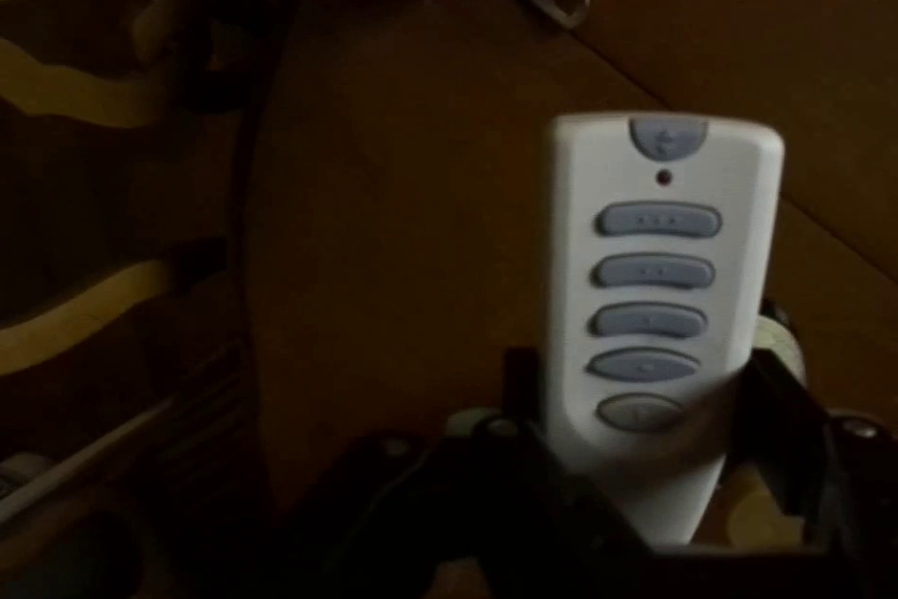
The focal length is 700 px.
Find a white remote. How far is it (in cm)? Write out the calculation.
Pixel: (664, 177)
Edges: (547, 324), (754, 331)
Span in pixels = sqrt((754 - 547)^2 + (331 - 324)^2) = 207 px
Real span ≈ 4.4 cm
Depth = focal length * real span / span in pixels = 700 * 4.4 / 207 = 14.9 cm
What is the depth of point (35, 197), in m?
1.408
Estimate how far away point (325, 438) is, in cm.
54.9
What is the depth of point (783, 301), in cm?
43.6
